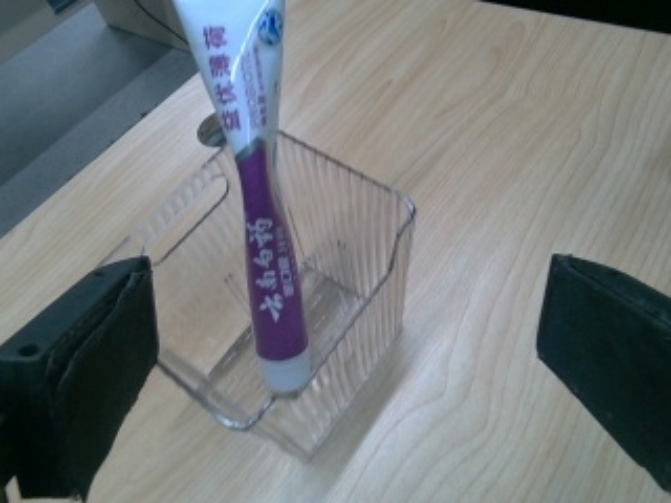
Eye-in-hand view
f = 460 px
the tube depth ... 0.184 meters
